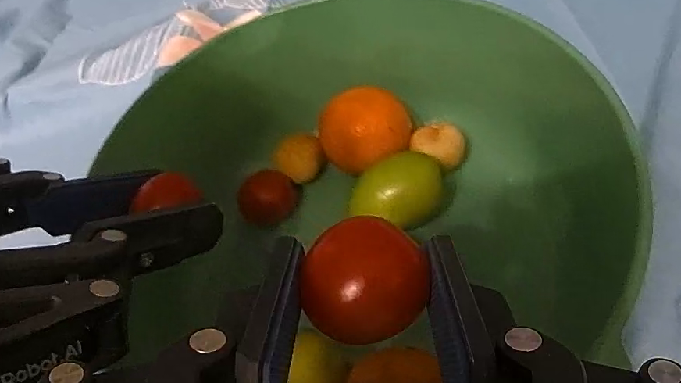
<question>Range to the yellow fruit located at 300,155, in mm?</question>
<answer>~236 mm</answer>
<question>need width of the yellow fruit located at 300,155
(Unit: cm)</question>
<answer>~2.5 cm</answer>
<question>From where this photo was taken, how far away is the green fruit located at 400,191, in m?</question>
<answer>~0.202 m</answer>
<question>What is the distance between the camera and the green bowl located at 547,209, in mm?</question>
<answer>~198 mm</answer>
